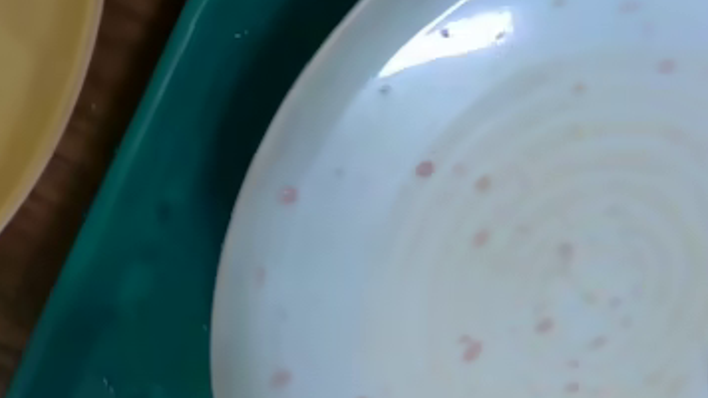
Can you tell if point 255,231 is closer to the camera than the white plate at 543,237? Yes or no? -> yes
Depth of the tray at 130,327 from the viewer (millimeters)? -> approximately 141 mm
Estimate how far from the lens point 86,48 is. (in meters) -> approximately 0.122 m
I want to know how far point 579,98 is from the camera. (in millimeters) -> approximately 152 mm
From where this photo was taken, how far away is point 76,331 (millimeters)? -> approximately 140 mm
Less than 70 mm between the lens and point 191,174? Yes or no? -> no
